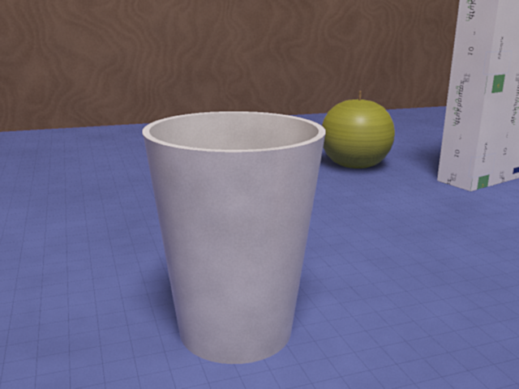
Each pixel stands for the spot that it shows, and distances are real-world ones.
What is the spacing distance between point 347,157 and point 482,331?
29.6cm

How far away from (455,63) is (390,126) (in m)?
0.091

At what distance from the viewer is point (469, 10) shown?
0.498m

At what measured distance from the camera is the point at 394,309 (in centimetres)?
32.4

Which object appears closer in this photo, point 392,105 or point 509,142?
point 509,142

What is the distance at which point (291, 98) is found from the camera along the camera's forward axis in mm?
880

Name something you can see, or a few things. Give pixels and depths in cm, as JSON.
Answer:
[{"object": "cup", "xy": [234, 225], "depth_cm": 23.9}]

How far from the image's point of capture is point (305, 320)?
313 mm

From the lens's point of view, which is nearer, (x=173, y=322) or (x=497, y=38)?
(x=173, y=322)

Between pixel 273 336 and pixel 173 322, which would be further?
pixel 173 322

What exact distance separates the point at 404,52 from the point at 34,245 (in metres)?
0.717

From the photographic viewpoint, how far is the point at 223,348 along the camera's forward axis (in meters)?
0.270

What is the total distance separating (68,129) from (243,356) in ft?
1.948

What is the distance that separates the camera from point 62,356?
0.913ft

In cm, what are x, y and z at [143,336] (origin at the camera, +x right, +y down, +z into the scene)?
(-6.3, 7.7, 29.6)

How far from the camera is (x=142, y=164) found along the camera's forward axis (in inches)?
23.96

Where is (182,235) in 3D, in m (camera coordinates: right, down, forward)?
(-0.035, 0.019, 0.250)

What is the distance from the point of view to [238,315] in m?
0.261
